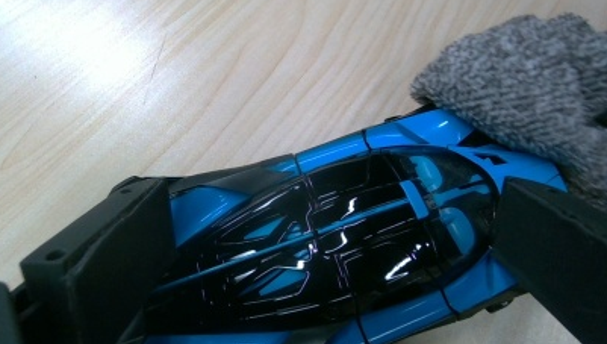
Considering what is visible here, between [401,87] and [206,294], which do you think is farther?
[401,87]

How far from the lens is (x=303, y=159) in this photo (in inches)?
3.94

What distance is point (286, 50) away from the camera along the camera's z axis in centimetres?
16.3

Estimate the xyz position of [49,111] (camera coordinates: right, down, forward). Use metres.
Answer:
(-0.117, -0.028, 0.148)

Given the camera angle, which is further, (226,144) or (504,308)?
(226,144)

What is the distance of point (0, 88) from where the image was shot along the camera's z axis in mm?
154

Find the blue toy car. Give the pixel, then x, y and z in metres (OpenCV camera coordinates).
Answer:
[335, 244], at (0.008, 0.017, 0.079)

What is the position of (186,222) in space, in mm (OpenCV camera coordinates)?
(-30, 13, 85)

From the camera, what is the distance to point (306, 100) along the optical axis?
14.9 cm

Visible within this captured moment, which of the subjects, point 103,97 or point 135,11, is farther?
point 135,11

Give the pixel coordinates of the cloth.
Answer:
(526, 93)

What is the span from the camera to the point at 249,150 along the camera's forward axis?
0.14 m

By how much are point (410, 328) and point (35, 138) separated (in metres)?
0.17

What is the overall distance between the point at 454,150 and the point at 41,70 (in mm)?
191

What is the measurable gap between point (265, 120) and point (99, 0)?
0.421 ft

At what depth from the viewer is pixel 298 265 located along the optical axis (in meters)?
0.08

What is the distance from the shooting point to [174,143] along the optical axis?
14.0cm

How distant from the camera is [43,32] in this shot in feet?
0.56
